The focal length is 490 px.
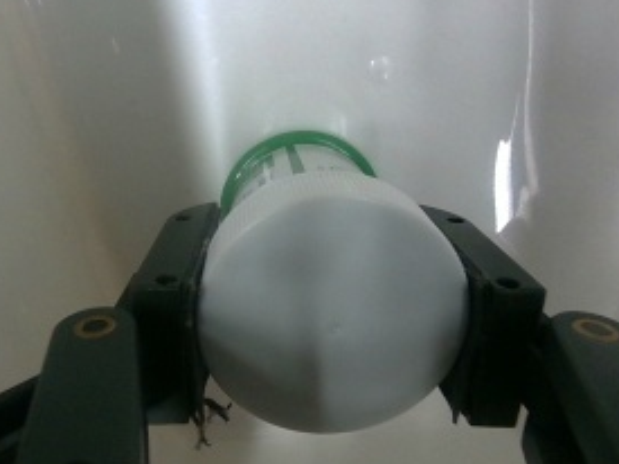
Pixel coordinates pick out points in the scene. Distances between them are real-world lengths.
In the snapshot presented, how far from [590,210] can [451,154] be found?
40mm

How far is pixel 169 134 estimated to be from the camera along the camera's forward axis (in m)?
0.119

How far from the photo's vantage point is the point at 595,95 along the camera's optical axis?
119mm

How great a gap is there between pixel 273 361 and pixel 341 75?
0.068 metres

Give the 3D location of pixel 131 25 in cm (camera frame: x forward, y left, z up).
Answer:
(10.7, 4.0, 4.7)

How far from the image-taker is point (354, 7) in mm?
108

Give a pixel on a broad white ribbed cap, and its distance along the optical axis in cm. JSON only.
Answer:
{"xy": [329, 314], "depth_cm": 7.8}

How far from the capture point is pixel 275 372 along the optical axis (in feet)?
0.263

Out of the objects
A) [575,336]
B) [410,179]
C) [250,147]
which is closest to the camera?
[575,336]

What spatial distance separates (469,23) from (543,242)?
6.1 cm

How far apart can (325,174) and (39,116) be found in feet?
0.262

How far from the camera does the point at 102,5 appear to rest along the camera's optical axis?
105 mm

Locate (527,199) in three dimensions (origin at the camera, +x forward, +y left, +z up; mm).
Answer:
(130, -55, 8)

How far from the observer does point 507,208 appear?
0.131 meters

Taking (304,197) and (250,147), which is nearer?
(304,197)

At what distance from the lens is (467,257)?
0.086 m

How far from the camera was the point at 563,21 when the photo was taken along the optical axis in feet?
0.366

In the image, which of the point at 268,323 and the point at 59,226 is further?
the point at 59,226
